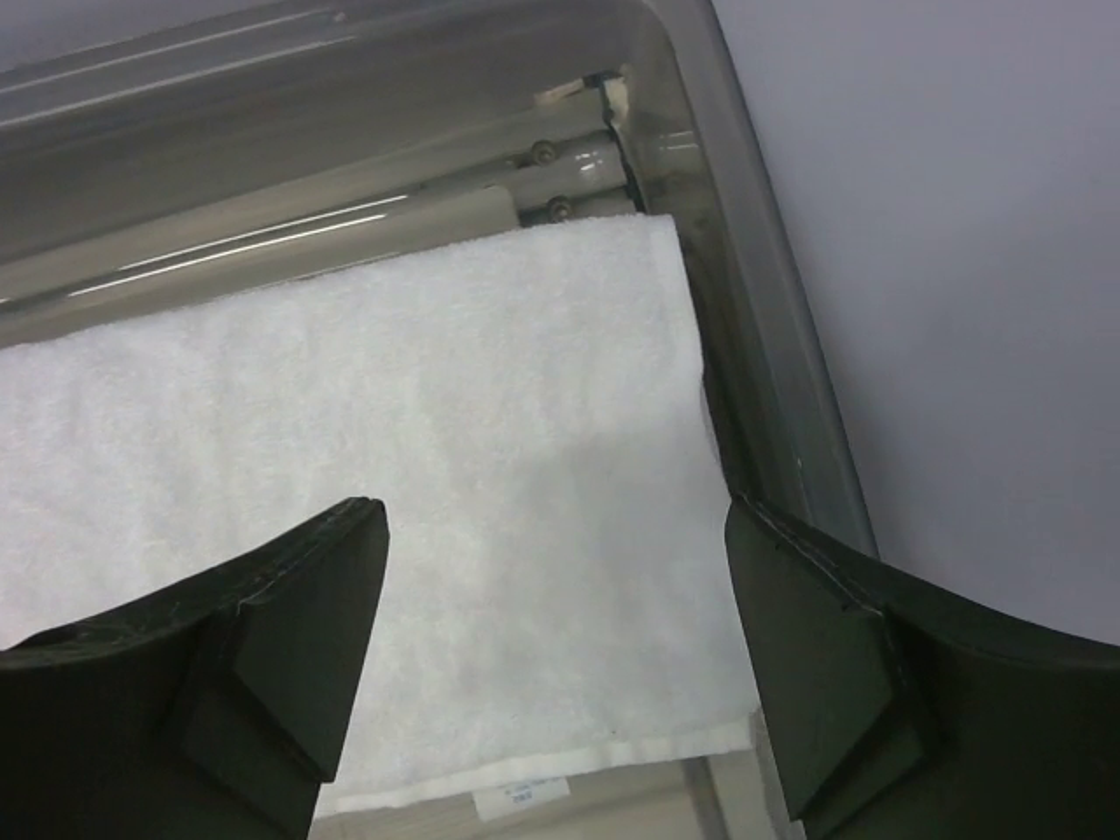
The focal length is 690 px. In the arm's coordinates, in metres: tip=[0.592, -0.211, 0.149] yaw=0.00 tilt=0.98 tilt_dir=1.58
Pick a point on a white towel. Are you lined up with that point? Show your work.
White towel: pixel (499, 385)
Going straight down, the gripper lands at: (549, 501)
Gap right in the picture ≈ -0.015 m
Gap up in the picture ≈ 0.037 m
Picture right, in the arm's axes = (cos(yaw), sin(yaw)) = (cos(0.00), sin(0.00)) = (1.000, 0.000)
Picture up, in the arm's axes = (-sin(yaw), cos(yaw)) = (0.000, 1.000)
Move = gap right × picture right + gap up × picture up = -0.015 × (1.000, 0.000) + 0.037 × (0.000, 1.000) = (-0.015, 0.037) m
New position = tip + move = (0.592, -0.211) + (-0.015, 0.037) = (0.577, -0.174) m
Distance to move = √((-0.015)² + 0.037²) = 0.040 m
Lined up (within 0.02 m)? 0.040 ≥ 0.02, so no
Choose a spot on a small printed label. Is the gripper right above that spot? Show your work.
Small printed label: pixel (503, 800)
Going straight down, the gripper lands at: (549, 501)
Gap right in the picture ≈ -0.016 m
Gap up in the picture ≈ -0.102 m
Picture right, in the arm's axes = (cos(yaw), sin(yaw)) = (cos(0.00), sin(0.00)) = (1.000, 0.000)
Picture up, in the arm's axes = (-sin(yaw), cos(yaw)) = (0.000, 1.000)
Move = gap right × picture right + gap up × picture up = -0.016 × (1.000, 0.000) + (-0.102) × (0.000, 1.000) = (-0.016, -0.102) m
New position = tip + move = (0.592, -0.211) + (-0.016, -0.102) = (0.576, -0.313) m
Distance to move = √((-0.016)² + (-0.102)²) = 0.103 m
Lined up (within 0.02 m)? 0.103 ≥ 0.02, so no
